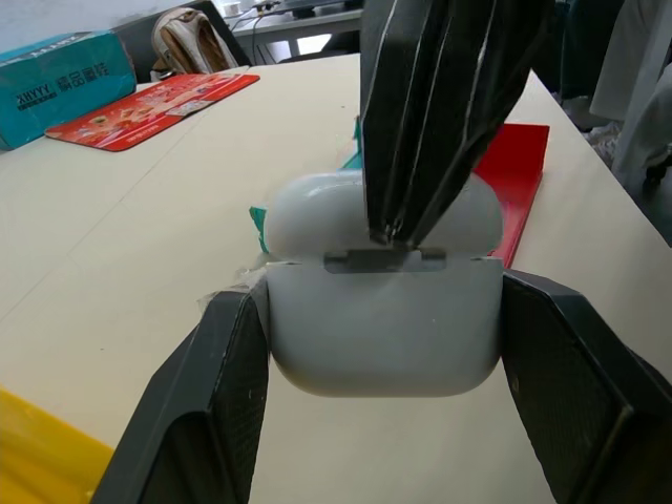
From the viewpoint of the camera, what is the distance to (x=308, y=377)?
87 millimetres

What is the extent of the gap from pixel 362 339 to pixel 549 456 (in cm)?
3.9

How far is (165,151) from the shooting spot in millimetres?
510

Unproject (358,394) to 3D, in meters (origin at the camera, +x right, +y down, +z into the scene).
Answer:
(0.005, 0.029, 0.087)

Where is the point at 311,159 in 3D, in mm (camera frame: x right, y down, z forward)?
(-23, -97, 416)

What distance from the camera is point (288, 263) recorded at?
0.091 m

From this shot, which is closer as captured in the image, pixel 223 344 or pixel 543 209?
pixel 223 344

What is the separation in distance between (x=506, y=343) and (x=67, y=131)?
2.503 ft

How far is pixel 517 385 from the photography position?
0.083 metres

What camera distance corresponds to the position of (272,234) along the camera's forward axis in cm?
8.7

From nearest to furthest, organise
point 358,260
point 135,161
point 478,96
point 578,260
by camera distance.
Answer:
point 478,96, point 358,260, point 578,260, point 135,161

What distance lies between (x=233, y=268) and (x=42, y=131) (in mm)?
593

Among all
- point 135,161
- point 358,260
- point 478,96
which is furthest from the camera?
point 135,161

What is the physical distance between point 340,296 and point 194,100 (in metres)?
0.675

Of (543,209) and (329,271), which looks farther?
(543,209)

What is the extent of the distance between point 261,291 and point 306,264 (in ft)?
0.039

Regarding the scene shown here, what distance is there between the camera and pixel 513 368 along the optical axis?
84 millimetres

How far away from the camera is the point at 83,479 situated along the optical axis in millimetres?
129

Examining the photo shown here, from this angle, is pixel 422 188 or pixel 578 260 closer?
pixel 422 188

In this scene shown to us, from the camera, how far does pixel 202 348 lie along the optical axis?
0.067 m

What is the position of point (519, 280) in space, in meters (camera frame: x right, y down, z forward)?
(0.038, 0.005, 0.084)

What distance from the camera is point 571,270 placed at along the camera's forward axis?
23.8 centimetres

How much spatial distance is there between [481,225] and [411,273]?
1.7 centimetres
